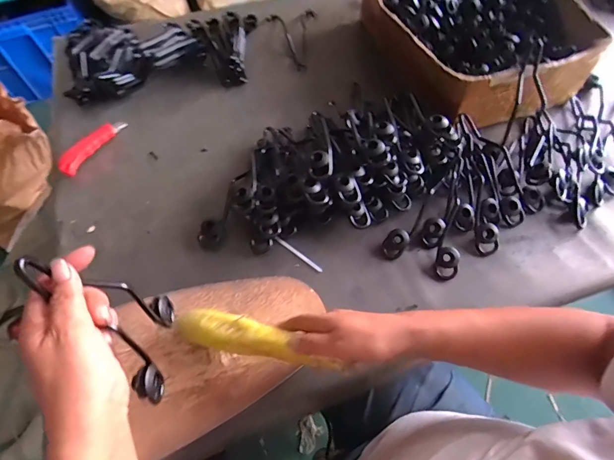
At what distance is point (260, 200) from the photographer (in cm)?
57.4

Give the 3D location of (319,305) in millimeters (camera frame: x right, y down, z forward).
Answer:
(18, 111, 544)

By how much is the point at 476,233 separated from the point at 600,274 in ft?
0.635

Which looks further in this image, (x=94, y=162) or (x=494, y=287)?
(x=94, y=162)

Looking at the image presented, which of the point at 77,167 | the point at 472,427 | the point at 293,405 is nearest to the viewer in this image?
the point at 472,427

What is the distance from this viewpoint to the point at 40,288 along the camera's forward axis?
294mm

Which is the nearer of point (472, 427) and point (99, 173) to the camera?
point (472, 427)

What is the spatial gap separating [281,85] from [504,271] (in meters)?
0.559

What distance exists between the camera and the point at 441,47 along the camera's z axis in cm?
71.0

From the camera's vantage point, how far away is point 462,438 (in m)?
0.390

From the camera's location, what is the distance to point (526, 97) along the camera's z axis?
0.698 metres

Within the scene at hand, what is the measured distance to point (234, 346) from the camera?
0.457m

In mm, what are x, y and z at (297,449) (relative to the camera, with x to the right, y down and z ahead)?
(-29, 651, 1092)

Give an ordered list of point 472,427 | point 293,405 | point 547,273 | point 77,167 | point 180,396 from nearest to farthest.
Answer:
point 472,427 → point 180,396 → point 293,405 → point 547,273 → point 77,167

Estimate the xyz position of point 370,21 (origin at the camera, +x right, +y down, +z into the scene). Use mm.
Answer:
(139, -456, 803)

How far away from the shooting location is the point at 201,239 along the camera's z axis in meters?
0.594

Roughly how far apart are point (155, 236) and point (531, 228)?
0.630m

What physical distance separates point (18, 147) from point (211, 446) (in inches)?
43.02

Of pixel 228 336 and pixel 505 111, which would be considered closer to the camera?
pixel 228 336

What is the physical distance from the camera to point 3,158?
1.102 metres

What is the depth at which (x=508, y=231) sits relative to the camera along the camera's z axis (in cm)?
61.8

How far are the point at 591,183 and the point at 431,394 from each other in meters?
0.453

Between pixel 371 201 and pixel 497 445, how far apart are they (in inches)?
14.88
